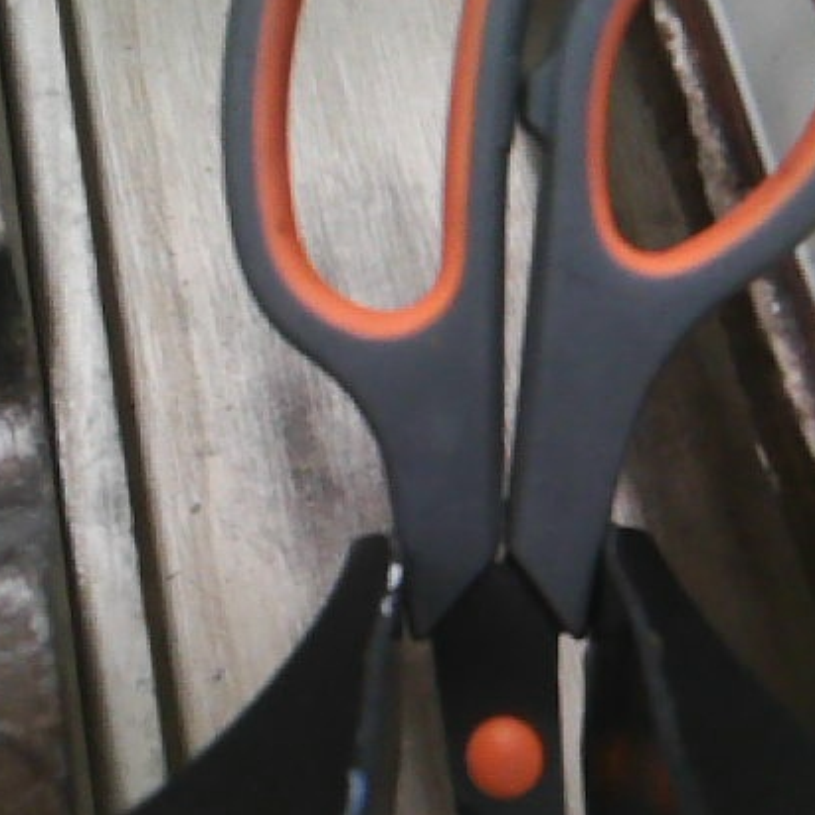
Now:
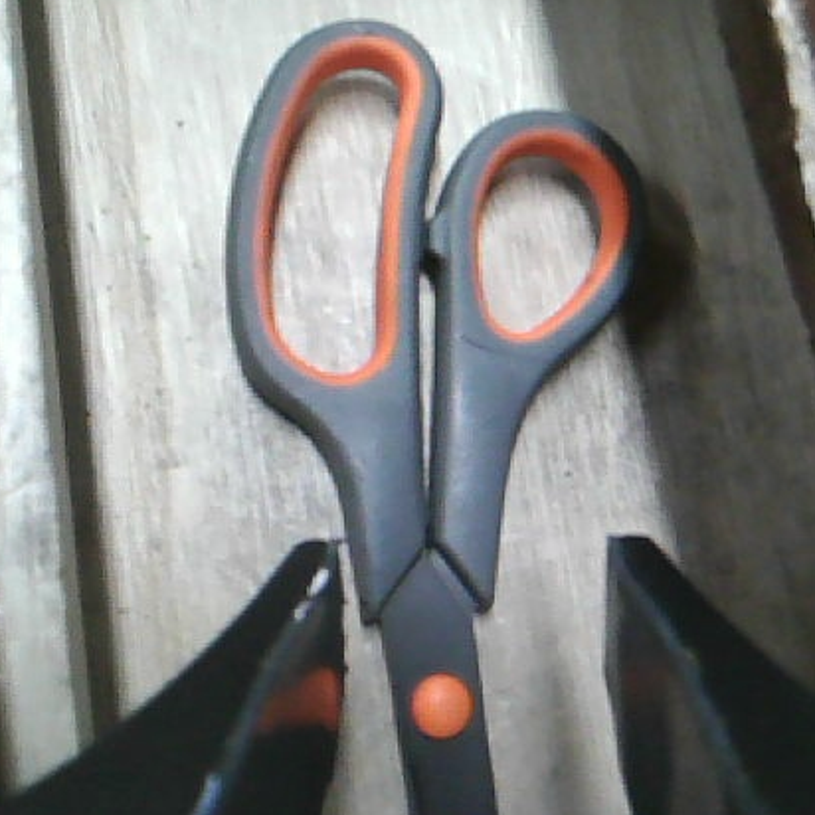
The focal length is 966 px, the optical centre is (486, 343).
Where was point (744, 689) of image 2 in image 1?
on the gripper
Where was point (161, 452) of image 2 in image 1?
[198, 443]
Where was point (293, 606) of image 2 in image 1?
on the gripper
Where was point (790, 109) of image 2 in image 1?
[693, 143]
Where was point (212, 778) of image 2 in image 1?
on the gripper
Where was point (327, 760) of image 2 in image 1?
on the gripper
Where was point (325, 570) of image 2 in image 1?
on the gripper
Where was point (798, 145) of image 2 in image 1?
[701, 171]
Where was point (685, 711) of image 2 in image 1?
on the gripper
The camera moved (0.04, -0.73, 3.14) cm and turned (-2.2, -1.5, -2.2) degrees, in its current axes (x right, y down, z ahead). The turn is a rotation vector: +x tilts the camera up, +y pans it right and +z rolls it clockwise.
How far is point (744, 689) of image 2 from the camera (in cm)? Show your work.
Same point in image 1: it moves with the camera, so can't triangulate
Estimated depth ~ 8.0 cm
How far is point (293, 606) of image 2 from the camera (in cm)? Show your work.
Same point in image 1: it moves with the camera, so can't triangulate
Estimated depth ~ 9.5 cm
